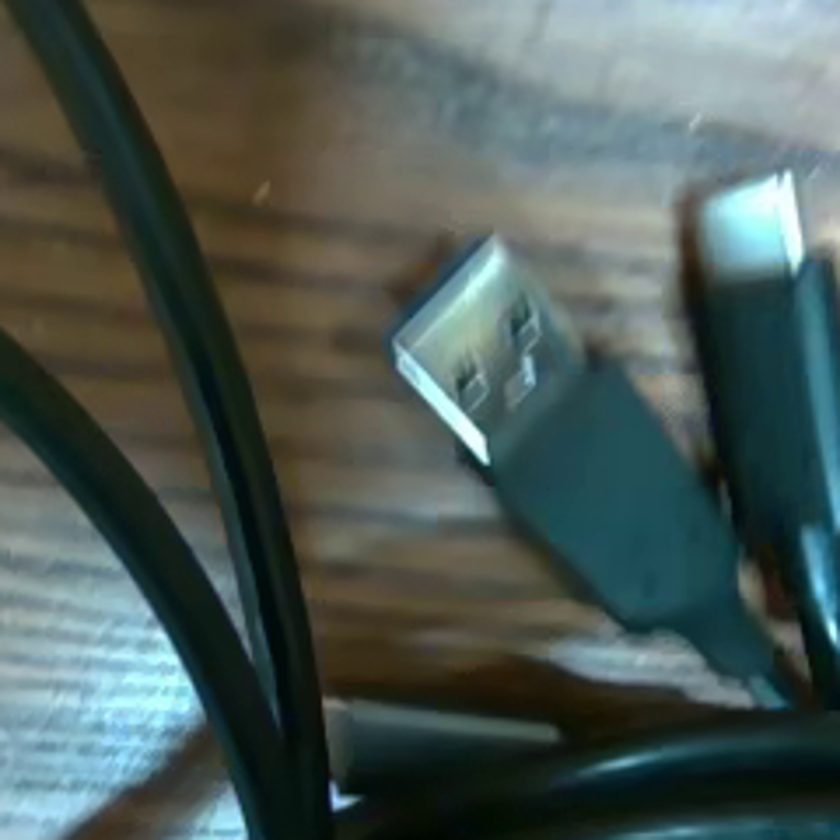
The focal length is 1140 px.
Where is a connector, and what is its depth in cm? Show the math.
Position in the image: (547, 414)
Opposite edges: (529, 534), (662, 432)
Apparent size = √((662 − 529)² + (534 − 432)²) = 168 px
Real size ≈ 1.4 cm
Distance from the camera = focal length × real size / apparent size = 1140 × 1.4 / 168 = 9.5 cm
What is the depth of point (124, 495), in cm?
9.7
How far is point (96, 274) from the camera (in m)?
0.09
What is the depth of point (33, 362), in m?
0.09
